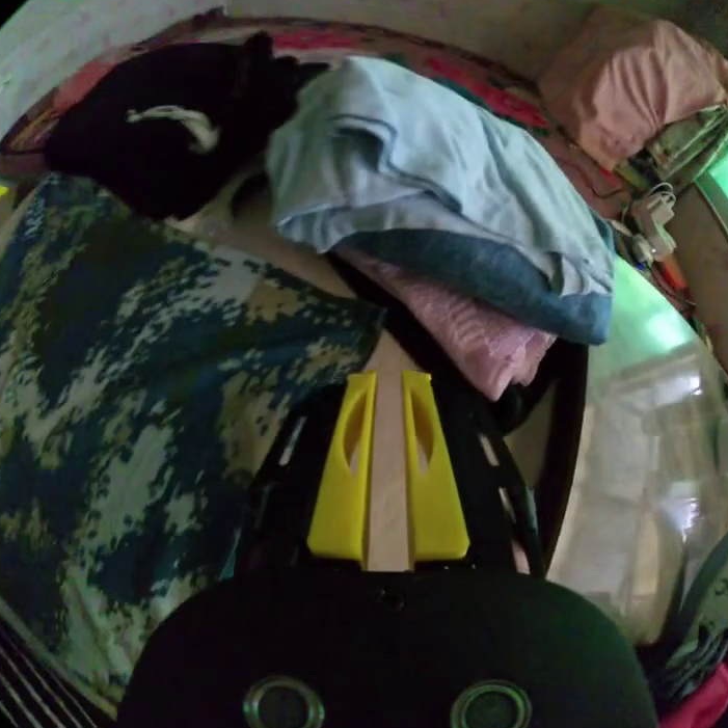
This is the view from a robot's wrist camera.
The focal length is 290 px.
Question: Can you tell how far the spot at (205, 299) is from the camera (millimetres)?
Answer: About 255 millimetres.

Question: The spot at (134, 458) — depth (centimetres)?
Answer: About 20.2 centimetres.

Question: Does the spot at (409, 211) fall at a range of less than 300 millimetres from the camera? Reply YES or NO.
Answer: YES.

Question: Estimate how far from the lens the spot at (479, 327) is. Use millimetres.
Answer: About 243 millimetres.

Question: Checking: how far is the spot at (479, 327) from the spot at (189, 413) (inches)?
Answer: About 10.3 inches.

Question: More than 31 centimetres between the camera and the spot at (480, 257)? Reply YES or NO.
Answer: NO.

